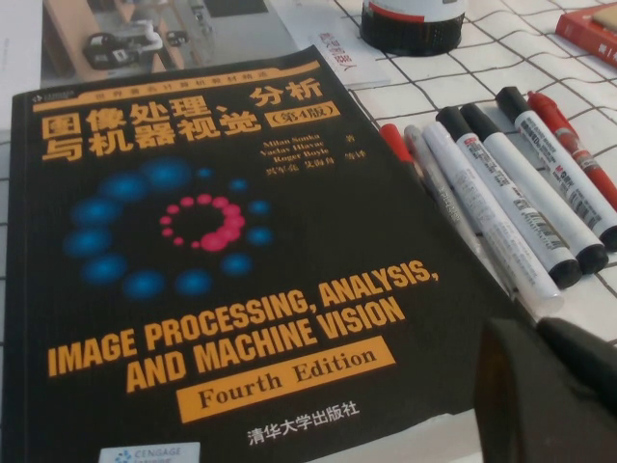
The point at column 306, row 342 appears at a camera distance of 226 mm.
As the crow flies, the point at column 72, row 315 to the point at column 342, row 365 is 108 mm.
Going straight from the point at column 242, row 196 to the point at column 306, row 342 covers 93 mm.
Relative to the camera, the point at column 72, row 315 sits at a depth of 233 mm.
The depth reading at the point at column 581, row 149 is 358 mm.
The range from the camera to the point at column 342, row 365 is 219 mm.
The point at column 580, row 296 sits 287 mm from the camera.
